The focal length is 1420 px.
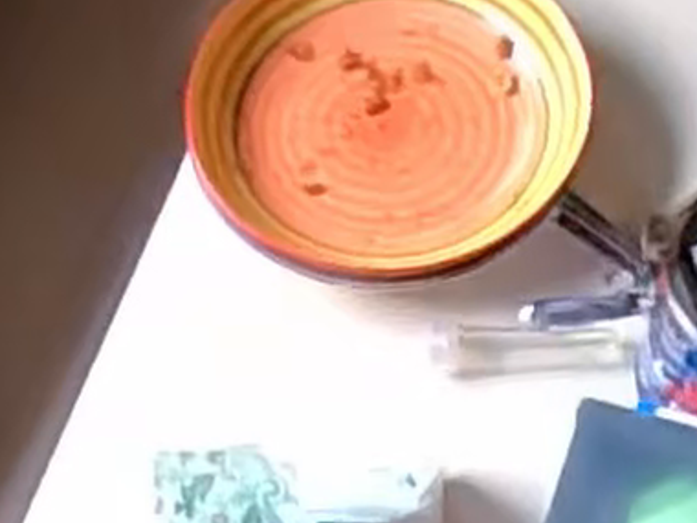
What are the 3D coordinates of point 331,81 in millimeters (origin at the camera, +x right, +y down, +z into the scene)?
(-10, -96, 769)

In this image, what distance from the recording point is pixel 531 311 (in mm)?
696

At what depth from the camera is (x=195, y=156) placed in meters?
0.720

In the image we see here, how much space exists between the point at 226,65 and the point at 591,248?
21.3 centimetres

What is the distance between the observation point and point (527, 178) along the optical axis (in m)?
0.708

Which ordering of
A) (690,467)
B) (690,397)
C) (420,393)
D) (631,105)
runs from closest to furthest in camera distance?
(690,467) → (690,397) → (420,393) → (631,105)

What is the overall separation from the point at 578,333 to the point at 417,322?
0.079 meters

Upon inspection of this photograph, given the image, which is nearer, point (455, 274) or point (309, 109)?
point (455, 274)

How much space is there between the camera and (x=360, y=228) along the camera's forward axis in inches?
28.47

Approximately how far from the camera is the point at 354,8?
2.540 ft

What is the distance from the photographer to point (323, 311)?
28.27 inches

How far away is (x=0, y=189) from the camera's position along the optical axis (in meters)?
1.393

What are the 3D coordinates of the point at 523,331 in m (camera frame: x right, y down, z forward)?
(0.085, 0.034, 0.695)

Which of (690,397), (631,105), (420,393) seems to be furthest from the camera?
(631,105)

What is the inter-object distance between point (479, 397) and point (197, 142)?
19.3 centimetres

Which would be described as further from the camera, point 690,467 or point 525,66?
point 525,66

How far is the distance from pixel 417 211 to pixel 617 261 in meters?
0.102

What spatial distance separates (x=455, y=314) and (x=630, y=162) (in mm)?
152

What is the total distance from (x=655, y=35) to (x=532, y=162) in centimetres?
15.9

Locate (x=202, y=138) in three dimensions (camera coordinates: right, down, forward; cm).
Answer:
(-7.5, -6.3, 72.9)

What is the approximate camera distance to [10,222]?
1.398 meters

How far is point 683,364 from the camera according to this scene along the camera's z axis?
0.617m

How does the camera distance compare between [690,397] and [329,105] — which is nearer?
[690,397]
